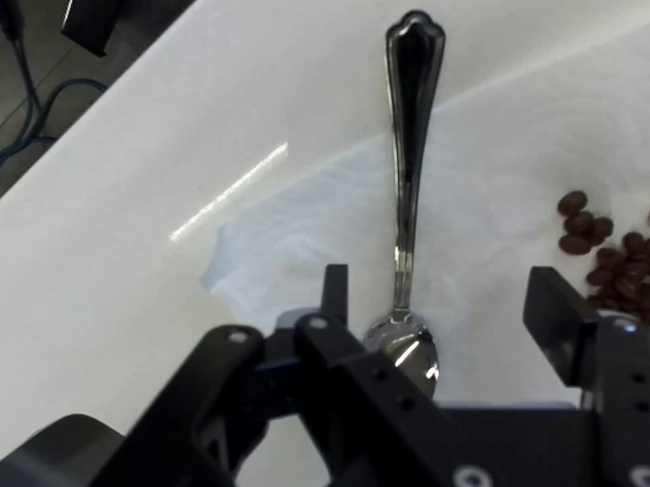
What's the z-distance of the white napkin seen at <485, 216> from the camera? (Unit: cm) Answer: around 19.3 cm
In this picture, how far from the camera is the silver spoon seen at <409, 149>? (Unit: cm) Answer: around 18.1 cm
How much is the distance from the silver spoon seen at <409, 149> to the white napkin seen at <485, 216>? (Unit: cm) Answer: around 4.1 cm
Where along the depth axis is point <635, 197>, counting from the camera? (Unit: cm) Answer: around 18.4 cm
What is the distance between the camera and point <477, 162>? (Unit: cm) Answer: around 18.3 cm
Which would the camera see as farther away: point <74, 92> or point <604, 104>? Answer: point <74, 92>
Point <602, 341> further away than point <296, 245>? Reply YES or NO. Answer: NO
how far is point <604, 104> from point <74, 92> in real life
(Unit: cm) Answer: around 121.2 cm
